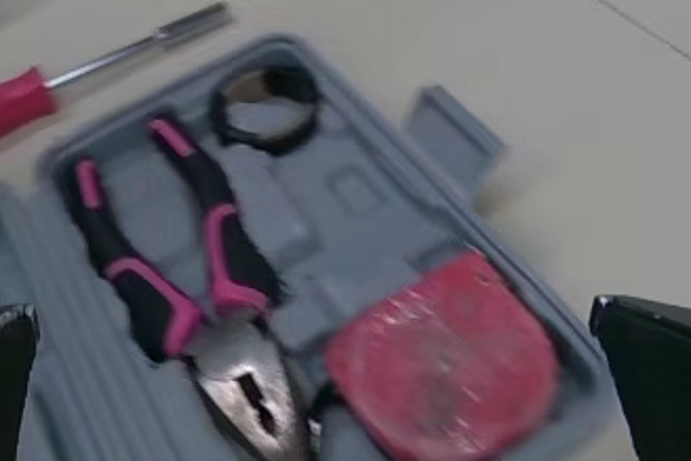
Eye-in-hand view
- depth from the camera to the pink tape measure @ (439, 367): 230 mm
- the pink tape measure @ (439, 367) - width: 58 mm
